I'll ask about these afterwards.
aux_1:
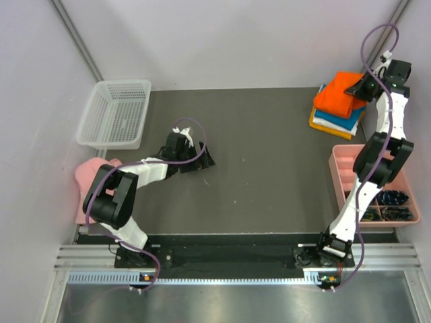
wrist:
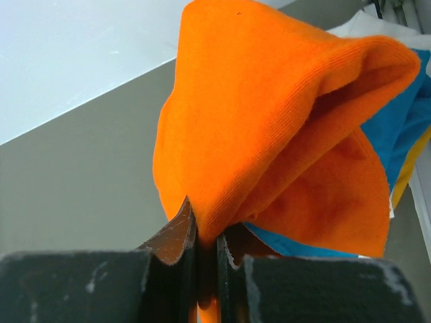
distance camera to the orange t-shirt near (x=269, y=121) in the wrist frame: 9.0 centimeters
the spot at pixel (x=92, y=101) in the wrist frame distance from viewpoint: 46.0 centimeters
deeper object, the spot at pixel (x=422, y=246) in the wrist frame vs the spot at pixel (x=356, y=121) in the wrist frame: the spot at pixel (x=422, y=246) in the wrist frame
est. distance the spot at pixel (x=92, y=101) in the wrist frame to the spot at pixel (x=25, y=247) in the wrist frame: 36.8 centimeters
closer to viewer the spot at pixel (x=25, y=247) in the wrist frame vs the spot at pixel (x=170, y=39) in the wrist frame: the spot at pixel (x=170, y=39) in the wrist frame
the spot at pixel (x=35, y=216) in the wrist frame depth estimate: 54.8 centimeters
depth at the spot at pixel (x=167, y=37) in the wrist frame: 34.0 centimeters
